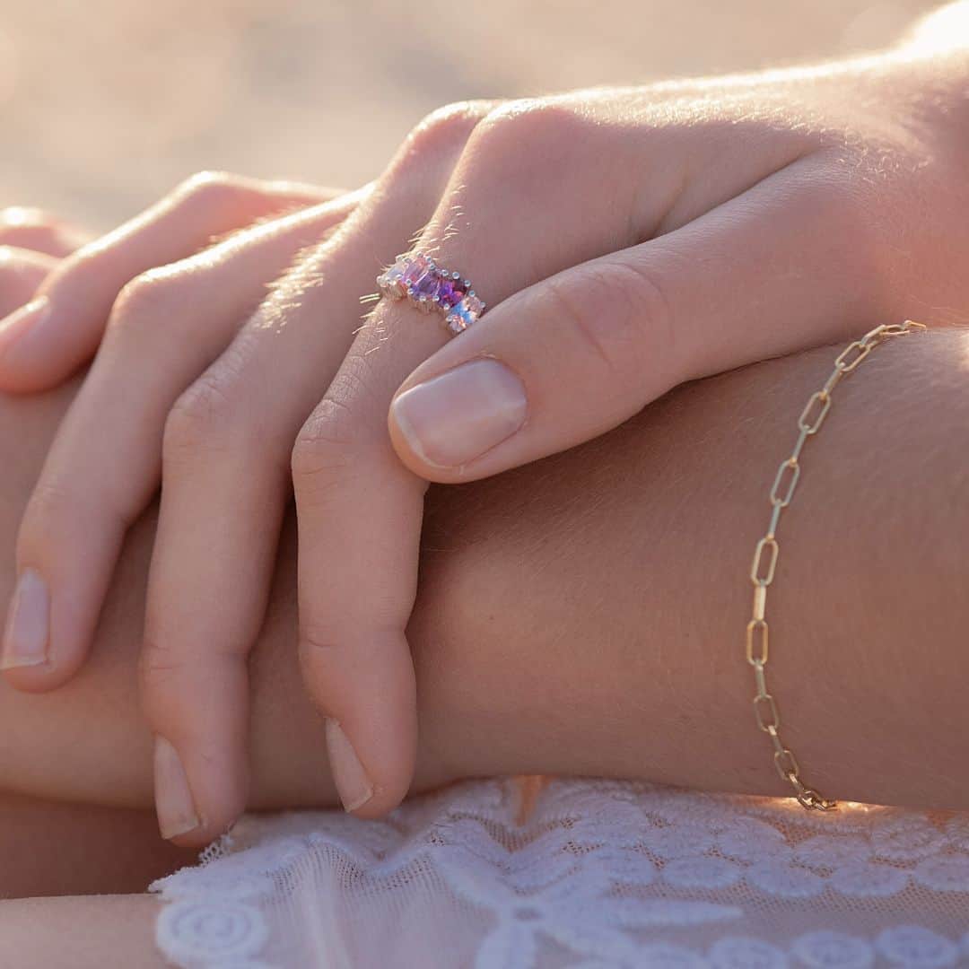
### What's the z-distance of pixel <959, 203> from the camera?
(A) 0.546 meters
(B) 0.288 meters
B

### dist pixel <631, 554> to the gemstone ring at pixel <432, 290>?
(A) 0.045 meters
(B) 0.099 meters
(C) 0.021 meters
A

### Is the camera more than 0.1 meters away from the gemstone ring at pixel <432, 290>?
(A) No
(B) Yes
B

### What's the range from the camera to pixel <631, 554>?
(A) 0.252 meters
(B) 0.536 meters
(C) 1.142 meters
A

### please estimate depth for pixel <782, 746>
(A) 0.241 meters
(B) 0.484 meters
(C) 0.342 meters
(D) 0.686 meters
A

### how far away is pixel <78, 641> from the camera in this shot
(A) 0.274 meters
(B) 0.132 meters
A

